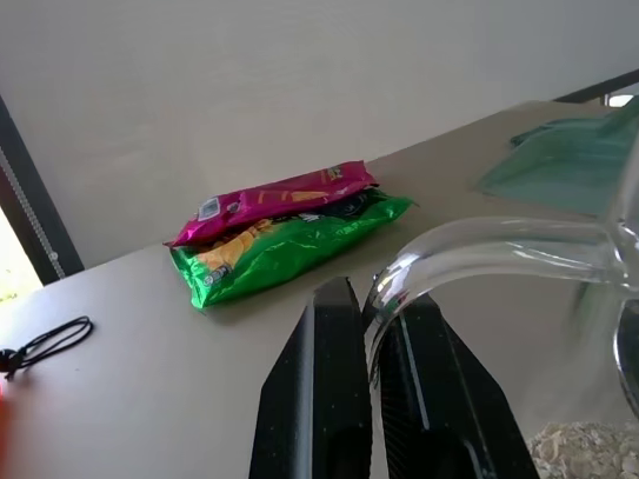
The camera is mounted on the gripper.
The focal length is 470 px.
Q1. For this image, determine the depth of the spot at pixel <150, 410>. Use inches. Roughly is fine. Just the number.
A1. 10

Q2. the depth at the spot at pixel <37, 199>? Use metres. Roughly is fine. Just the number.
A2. 0.58

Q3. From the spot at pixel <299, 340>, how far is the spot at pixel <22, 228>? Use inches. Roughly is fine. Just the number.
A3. 26

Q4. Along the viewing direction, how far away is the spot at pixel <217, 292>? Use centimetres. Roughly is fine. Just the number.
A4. 35

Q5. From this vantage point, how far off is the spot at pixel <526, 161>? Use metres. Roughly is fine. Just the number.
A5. 0.48

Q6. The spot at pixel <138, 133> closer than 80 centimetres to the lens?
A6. yes

